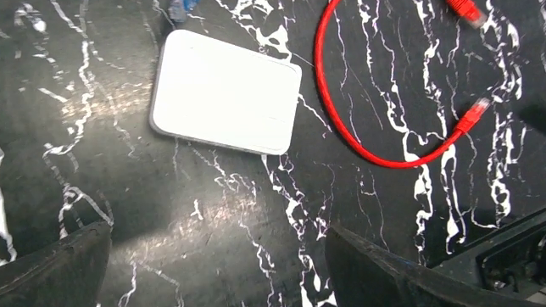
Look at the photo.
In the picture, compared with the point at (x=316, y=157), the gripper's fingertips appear lower.
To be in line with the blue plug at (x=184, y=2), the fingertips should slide 21 mm left.
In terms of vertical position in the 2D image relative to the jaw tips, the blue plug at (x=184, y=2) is further up.
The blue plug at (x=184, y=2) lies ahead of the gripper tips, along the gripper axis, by 153 mm.
